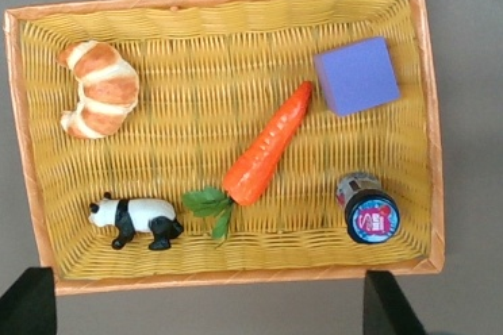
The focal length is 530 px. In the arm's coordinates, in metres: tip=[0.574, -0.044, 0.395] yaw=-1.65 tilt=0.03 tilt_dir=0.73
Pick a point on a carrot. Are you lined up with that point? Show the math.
Carrot: pixel (248, 177)
Spot straight below the gripper: (242, 137)
Offset right in the image ≈ 0.006 m
Offset up in the image ≈ -0.035 m
Image right, in the arm's axes = (cos(yaw), sin(yaw)) = (cos(-1.65), sin(-1.65)) = (-0.079, -0.997)
Image up, in the arm's axes = (-sin(yaw), cos(yaw)) = (0.997, -0.079)
Move = offset right · image right + offset up · image up = 0.006 · (-0.079, -0.997) + (-0.035) · (0.997, -0.079) = (-0.035, -0.003) m
Goal = tip + move = (0.574, -0.044) + (-0.035, -0.003) = (0.539, -0.047) m
Length of the move = √((-0.035)² + (-0.003)²) = 0.035 m
Lined up (within 0.02 m)? 0.035 ≥ 0.02, so no
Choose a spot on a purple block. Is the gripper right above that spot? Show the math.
Purple block: pixel (356, 73)
Spot straight below the gripper: (242, 137)
Offset right in the image ≈ 0.108 m
Offset up in the image ≈ 0.067 m
Image right, in the arm's axes = (cos(yaw), sin(yaw)) = (cos(-1.65), sin(-1.65)) = (-0.079, -0.997)
Image up, in the arm's axes = (-sin(yaw), cos(yaw)) = (0.997, -0.079)
Move = offset right · image right + offset up · image up = 0.108 · (-0.079, -0.997) + 0.067 · (0.997, -0.079) = (0.058, -0.113) m
Goal = tip + move = (0.574, -0.044) + (0.058, -0.113) = (0.632, -0.157) m
Length of the move = √(0.058² + (-0.113)²) = 0.127 m
Lined up (within 0.02 m)? 0.127 ≥ 0.02, so no
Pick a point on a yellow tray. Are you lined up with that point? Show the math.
Yellow tray: pixel (218, 57)
Spot straight below the gripper: (242, 137)
Offset right in the image ≈ -0.024 m
Offset up in the image ≈ 0.085 m
Image right, in the arm's axes = (cos(yaw), sin(yaw)) = (cos(-1.65), sin(-1.65)) = (-0.079, -0.997)
Image up, in the arm's axes = (-sin(yaw), cos(yaw)) = (0.997, -0.079)
Move = offset right · image right + offset up · image up = -0.024 · (-0.079, -0.997) + 0.085 · (0.997, -0.079) = (0.087, 0.017) m
Goal = tip + move = (0.574, -0.044) + (0.087, 0.017) = (0.661, -0.027) m
Length of the move = √(0.087² + 0.017²) = 0.089 m
Lined up (within 0.02 m)? 0.089 ≥ 0.02, so no
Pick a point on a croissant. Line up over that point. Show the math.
Croissant: pixel (107, 77)
Spot straight below the gripper: (242, 137)
Offset right in the image ≈ -0.128 m
Offset up in the image ≈ 0.067 m
Image right, in the arm's axes = (cos(yaw), sin(yaw)) = (cos(-1.65), sin(-1.65)) = (-0.079, -0.997)
Image up, in the arm's axes = (-sin(yaw), cos(yaw)) = (0.997, -0.079)
Move = offset right · image right + offset up · image up = -0.128 · (-0.079, -0.997) + 0.067 · (0.997, -0.079) = (0.077, 0.122) m
Goal = tip + move = (0.574, -0.044) + (0.077, 0.122) = (0.651, 0.078) m
Length of the move = √(0.077² + 0.122²) = 0.144 m
Lined up to begin with (within 0.02 m)? 0.144 ≥ 0.02, so no
